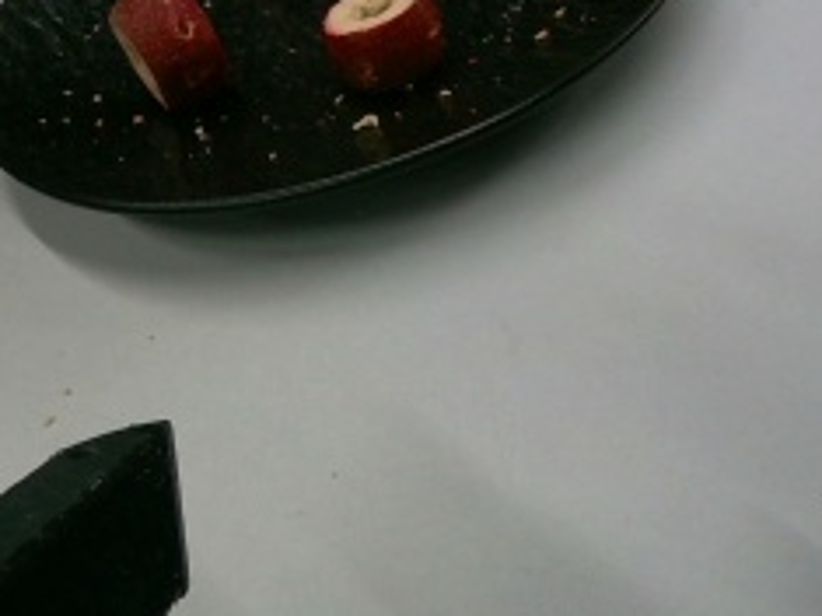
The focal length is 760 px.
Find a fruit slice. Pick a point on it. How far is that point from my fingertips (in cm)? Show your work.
Where the fingertips would meet: at (541, 418), depth: about 11.2 cm
Fruit slice: at (383, 26), depth: about 17.4 cm
Ahead = object depth - fingertip depth = 17.4 - 11.2 = 6.2 cm
Right of the fingertips: about -3.1 cm
Down from the fingertips: about -8.6 cm
Total distance = sqrt(ahead^2 + right^2 + down^2) = sqrt(6.2^2 + (-3.1)^2 + (-8.6)^2) = 11.0 cm
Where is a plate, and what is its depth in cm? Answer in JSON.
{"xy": [288, 138], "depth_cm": 18.0}
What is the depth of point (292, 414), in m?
0.152
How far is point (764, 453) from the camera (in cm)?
12.8
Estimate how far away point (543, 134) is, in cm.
18.7
